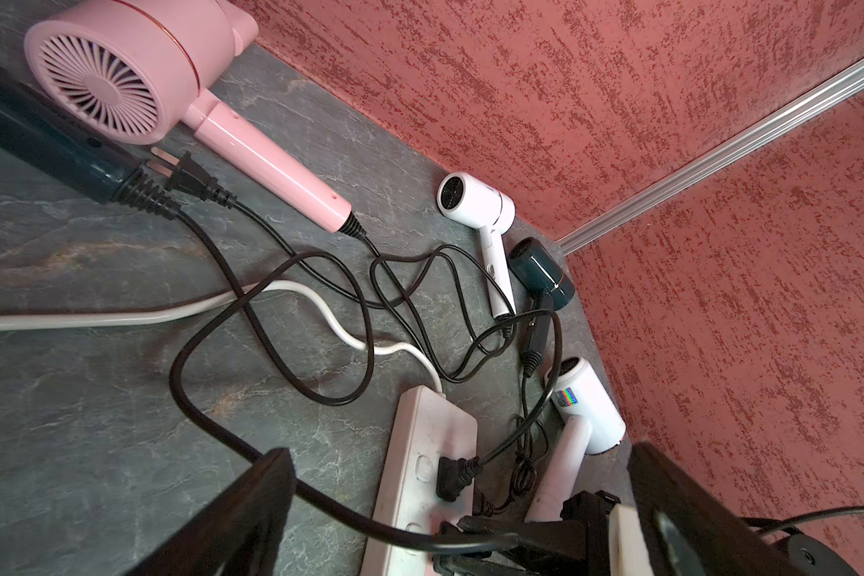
Sweeping your eyes across from the left edge, would the smooth pink plastic blow dryer seen at x=129, y=57 be seen after or before the midpoint?
before
From the camera's view, which way would the smooth pink plastic blow dryer seen at x=129, y=57 have to be slid to move it toward the gripper, right or left?
right
A gripper starting at the camera moves straight at a fixed speed. Which of the power strip seen at x=435, y=430 or the smooth pink plastic blow dryer seen at x=129, y=57 takes less time to reach?
the smooth pink plastic blow dryer
If a photographer sorted just the smooth pink plastic blow dryer seen at x=129, y=57 and the power strip seen at x=435, y=430 into near and far layers, would the power strip seen at x=435, y=430 go in the background or the foreground?
the background
